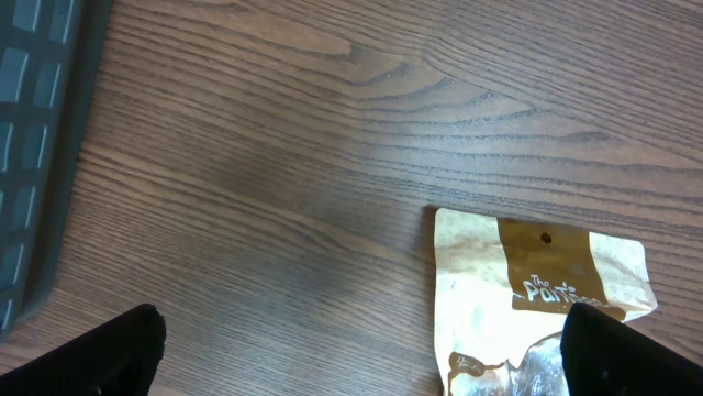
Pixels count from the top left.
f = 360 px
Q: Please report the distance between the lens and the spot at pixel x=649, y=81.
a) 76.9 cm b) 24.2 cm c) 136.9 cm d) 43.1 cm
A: b)
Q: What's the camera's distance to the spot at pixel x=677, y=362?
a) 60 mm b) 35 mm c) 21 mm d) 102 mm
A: a)
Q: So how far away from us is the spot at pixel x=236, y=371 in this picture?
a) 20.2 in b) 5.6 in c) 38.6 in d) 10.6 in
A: d)
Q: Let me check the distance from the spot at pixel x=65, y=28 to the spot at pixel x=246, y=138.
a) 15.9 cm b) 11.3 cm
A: b)
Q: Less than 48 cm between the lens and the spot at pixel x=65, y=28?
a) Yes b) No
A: a)
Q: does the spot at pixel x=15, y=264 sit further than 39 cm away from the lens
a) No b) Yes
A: a)
